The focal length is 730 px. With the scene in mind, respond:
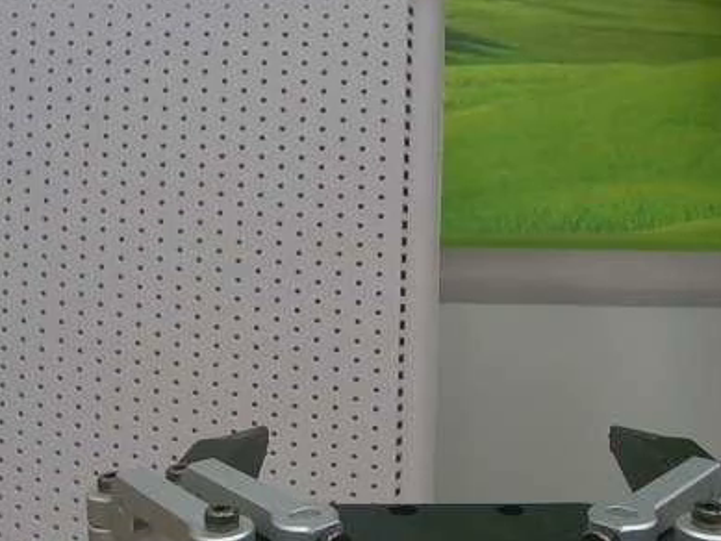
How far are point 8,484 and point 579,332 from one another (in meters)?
0.793

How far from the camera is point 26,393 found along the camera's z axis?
643 millimetres

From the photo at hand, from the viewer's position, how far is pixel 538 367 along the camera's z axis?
43.79 inches

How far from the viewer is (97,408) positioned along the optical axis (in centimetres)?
63.5

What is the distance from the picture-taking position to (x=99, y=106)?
642mm

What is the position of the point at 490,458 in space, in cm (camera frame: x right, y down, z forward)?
(20.2, 29.3, 112.2)

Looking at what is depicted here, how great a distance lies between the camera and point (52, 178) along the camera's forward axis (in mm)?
645

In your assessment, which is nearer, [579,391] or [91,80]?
[91,80]

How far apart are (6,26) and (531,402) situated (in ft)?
2.772

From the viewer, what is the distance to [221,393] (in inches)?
24.53

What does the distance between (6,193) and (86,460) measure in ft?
0.790

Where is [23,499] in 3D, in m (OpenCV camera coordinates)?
(-0.290, 0.198, 0.642)

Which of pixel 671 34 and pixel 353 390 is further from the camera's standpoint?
pixel 671 34

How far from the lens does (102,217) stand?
63.9 centimetres

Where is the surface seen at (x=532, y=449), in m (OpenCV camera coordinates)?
(0.267, 0.278, 1.113)

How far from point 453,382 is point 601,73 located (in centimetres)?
52.8

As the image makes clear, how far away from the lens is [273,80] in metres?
0.625

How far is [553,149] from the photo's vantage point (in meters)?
1.110

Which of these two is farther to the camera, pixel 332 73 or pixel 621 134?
pixel 621 134

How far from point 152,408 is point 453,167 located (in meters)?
0.646

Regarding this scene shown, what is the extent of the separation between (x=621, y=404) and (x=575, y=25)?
58.9 cm
